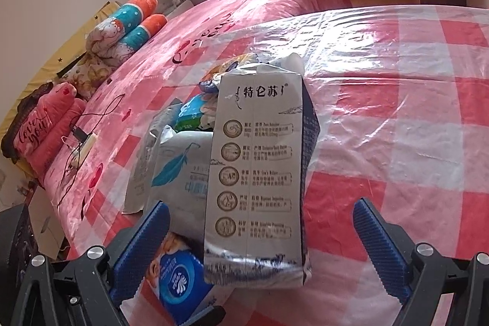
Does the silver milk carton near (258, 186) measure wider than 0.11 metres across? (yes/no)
no
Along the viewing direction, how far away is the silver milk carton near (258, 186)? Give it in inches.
5.0
